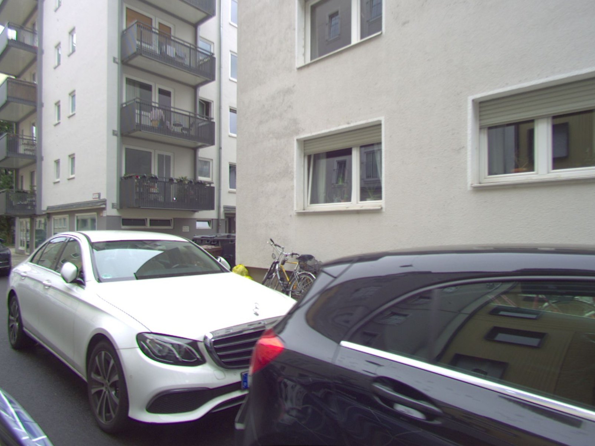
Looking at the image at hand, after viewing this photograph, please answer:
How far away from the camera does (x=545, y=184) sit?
4.50m

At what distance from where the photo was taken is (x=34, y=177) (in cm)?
2150

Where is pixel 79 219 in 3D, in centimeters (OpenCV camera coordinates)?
(-960, -15, 1647)

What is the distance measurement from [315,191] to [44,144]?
18.3m

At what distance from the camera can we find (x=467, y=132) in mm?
5095

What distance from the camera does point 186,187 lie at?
16.3 meters

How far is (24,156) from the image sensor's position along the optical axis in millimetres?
19236

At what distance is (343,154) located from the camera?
10255mm

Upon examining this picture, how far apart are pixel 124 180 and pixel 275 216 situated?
8.95 meters

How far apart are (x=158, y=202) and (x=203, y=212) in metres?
2.57

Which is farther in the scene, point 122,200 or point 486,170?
point 122,200

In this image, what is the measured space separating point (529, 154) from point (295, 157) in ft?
13.2

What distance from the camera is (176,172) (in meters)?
16.4

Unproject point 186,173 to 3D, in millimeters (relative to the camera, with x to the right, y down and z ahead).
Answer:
(-4991, -2180, 16750)

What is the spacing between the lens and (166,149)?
16030 millimetres

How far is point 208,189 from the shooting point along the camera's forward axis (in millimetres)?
15857

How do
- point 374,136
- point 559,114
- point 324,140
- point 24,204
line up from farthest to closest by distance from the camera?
point 24,204 > point 324,140 > point 374,136 > point 559,114

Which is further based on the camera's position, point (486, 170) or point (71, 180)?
point (71, 180)

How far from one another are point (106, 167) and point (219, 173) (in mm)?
5114

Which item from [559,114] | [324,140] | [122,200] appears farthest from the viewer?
[122,200]

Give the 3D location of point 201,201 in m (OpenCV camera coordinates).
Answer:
(-4.03, -0.87, 15.61)

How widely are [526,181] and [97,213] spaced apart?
14.7 meters

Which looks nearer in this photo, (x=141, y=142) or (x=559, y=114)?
(x=559, y=114)
